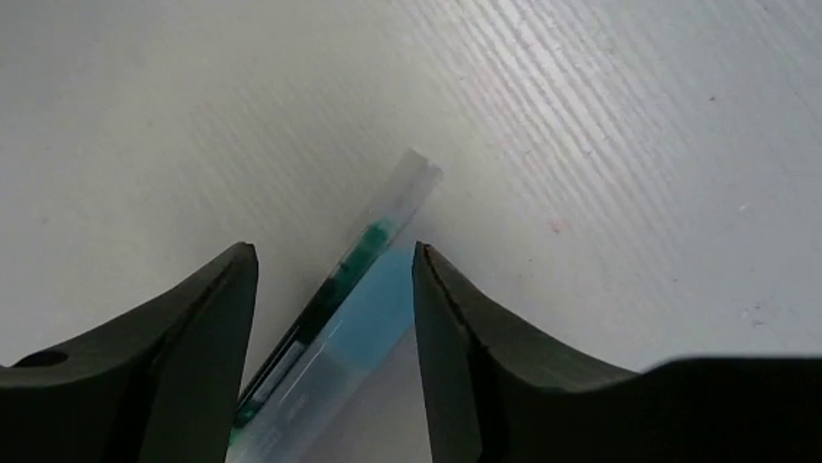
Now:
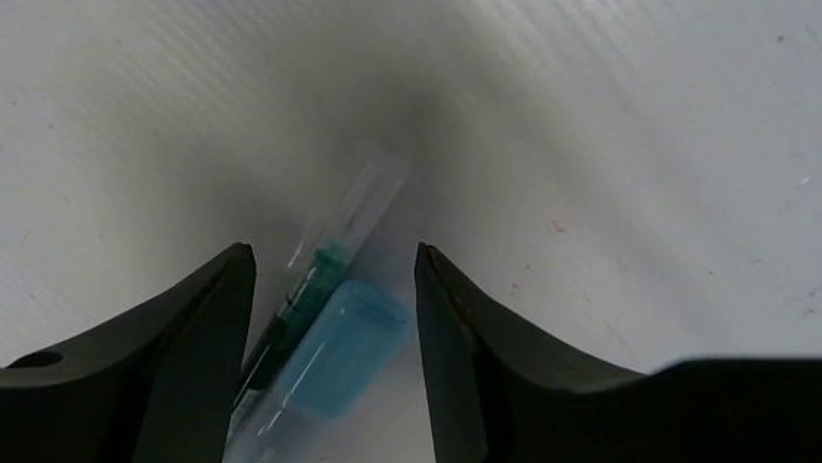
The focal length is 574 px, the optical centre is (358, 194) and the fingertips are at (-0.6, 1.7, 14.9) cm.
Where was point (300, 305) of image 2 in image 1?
[350, 267]
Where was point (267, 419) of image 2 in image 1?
[306, 365]
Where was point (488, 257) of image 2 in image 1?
[499, 250]
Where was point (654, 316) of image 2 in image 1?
[631, 314]
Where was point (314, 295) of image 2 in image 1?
[364, 258]
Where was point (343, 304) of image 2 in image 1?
[385, 268]
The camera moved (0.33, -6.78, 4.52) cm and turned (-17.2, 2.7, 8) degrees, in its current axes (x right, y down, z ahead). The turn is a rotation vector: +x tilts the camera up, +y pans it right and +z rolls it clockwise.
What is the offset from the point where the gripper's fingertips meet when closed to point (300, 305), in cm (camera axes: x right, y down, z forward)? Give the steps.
Match in image 1: (350, 267)
Lens distortion: small
Without the rotation = (350, 267) rotated by (17.2, -2.7, -8) degrees = (321, 96)
Shift in y = 96 - 305 = -209 px
Pixels from centre = 96 - 194 = -98 px
Depth = (focal length * move down - pixels from centre * move ahead) / shift = (574 * (-6.78) - (-98) * 4.52) / (-209) = (-3891.72 - (-442.96)) / (-209) = -3448.76 / (-209) = 16.5 cm
Right of the camera = (x - centre x) * depth / focal length = (300 - 358) * 16.5 / 574 = -1.7 cm
Down from the camera = (y - centre y) * depth / focal length = (305 - 194) * 16.5 / 574 = 3.2 cm
From the fingertips = (right, down, depth) - fingertips = (-1.7, 3.2, 16.5) - (-0.6, 1.7, 14.9) = (-1.1, 1.5, 1.6) cm
Would the fingertips close on that exact spot? no
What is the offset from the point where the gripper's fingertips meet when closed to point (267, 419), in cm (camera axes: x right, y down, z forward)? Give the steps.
Match in image 1: (306, 365)
Lens distortion: small
Without the rotation = (306, 365) rotated by (17.2, -2.7, -8) degrees = (293, 196)
Shift in y = 196 - 419 = -223 px
Pixels from centre = 196 - 194 = 2 px
Depth = (focal length * move down - pixels from centre * move ahead) / shift = (574 * (-6.78) - 2 * 4.52) / (-223) = (-3891.72 - 9.04) / (-223) = -3900.76 / (-223) = 17.5 cm
Right of the camera = (x - centre x) * depth / focal length = (267 - 358) * 17.5 / 574 = -2.8 cm
Down from the camera = (y - centre y) * depth / focal length = (419 - 194) * 17.5 / 574 = 6.9 cm
From the fingertips = (right, down, depth) - fingertips = (-2.8, 6.9, 17.5) - (-0.6, 1.7, 14.9) = (-2.2, 5.2, 2.6) cm
Would the fingertips close on that exact spot? no
